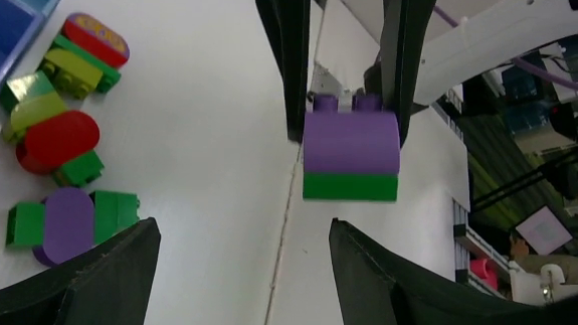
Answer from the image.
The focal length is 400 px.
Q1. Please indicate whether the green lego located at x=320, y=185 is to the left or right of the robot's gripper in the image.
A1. right

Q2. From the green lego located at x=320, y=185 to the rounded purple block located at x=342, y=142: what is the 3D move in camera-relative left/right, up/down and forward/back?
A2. right by 7 mm; up by 14 mm; back by 2 mm

